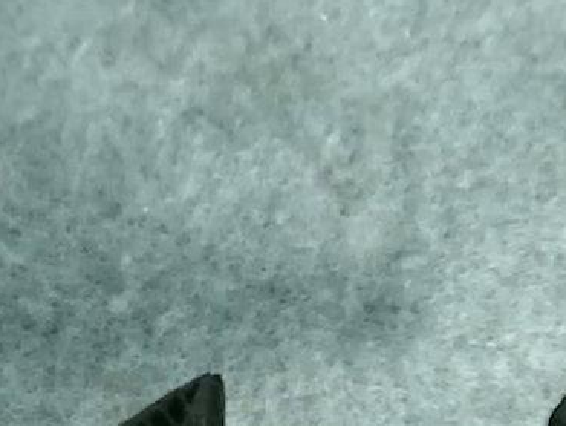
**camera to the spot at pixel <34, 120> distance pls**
5.6 in

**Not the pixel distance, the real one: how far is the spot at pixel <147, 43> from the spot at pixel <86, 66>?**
0.5 in

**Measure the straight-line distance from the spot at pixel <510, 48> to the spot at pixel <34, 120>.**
3.9 in

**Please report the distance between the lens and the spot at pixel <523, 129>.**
5.9 in

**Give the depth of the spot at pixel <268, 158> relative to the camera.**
5.7 in

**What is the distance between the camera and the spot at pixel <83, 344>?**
5.7 in

